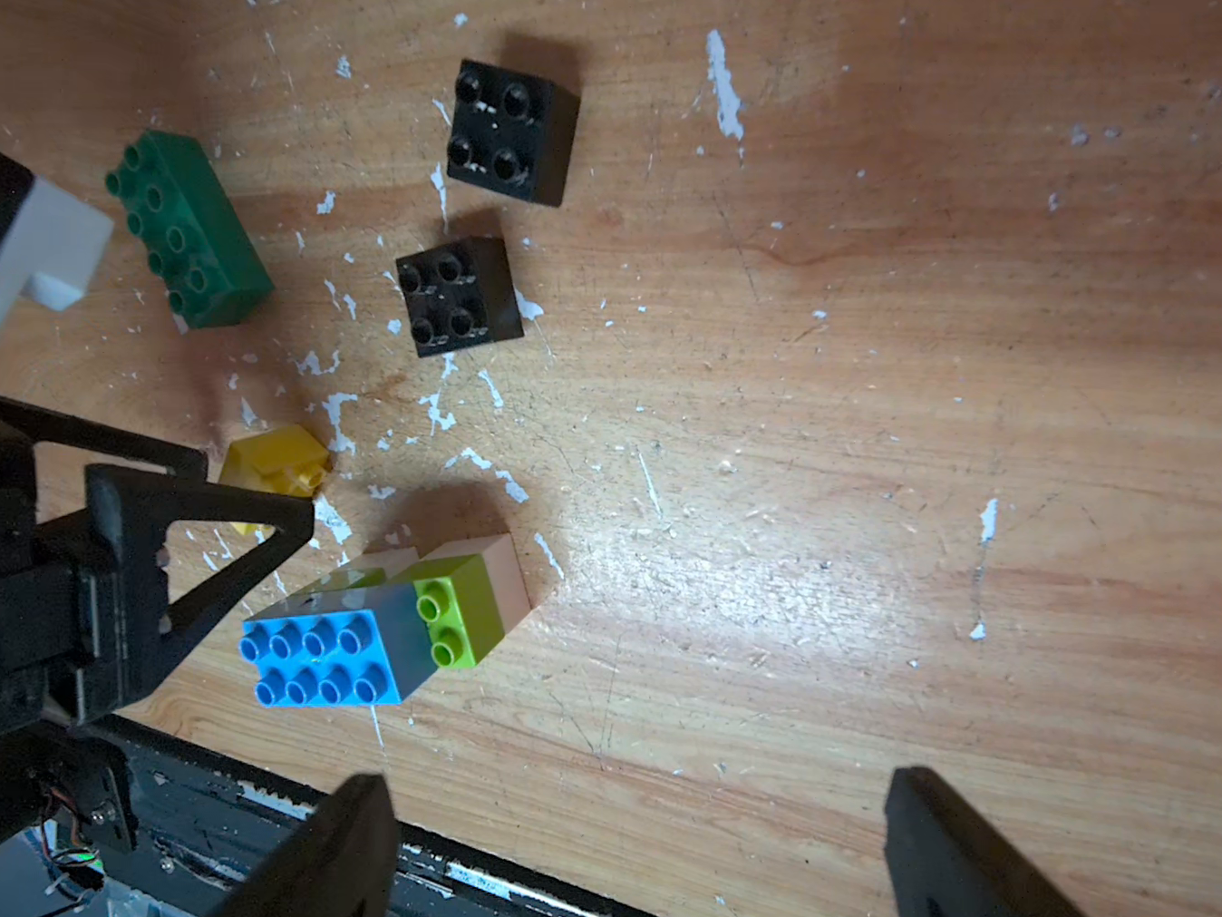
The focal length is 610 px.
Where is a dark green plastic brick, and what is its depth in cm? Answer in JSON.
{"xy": [164, 184], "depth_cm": 23.3}
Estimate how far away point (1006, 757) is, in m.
0.192
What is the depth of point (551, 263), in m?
0.207
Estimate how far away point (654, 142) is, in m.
0.187
